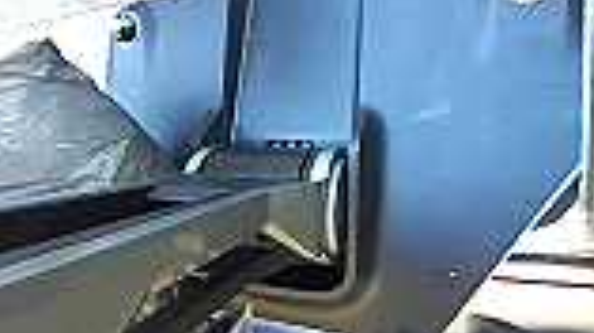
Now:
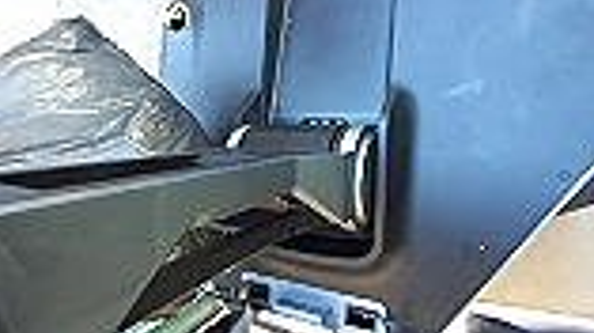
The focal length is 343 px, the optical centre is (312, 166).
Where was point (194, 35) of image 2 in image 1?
[146, 47]
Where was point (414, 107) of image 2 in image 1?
[384, 130]
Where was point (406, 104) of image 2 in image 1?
[376, 126]
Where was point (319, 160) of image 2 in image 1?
[291, 192]
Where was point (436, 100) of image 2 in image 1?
[405, 124]
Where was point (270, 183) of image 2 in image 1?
[241, 224]
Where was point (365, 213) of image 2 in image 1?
[337, 244]
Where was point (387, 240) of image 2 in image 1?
[359, 270]
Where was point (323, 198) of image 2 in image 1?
[296, 232]
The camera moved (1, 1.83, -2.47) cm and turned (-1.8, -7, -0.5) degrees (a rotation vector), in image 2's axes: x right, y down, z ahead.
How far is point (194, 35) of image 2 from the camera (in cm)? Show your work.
Match in image 1: (146, 47)
Lens distortion: small
With the camera's turn undone = (146, 47) rotated by (1.8, 7, 0.5) degrees = (195, 40)
Shift in y = 40 - 35 = 5 px, too small to triangulate
Depth ≈ 60.2 cm
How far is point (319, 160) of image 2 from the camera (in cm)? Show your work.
Match in image 1: (291, 192)
Lens distortion: small
With the camera's turn undone = (291, 192) rotated by (1.8, 7, 0.5) degrees = (333, 181)
Shift in y = 181 - 160 = 21 px
Pixels from centre = 181 - 166 = 15 px
Depth = (focal length * move down - pixels from centre * move ahead) / shift = (343 * 1.83 - 15 * (-2.47)) / 21 = (627.69 - (-37.05)) / 21 = 664.74 / 21 = 31.7 cm
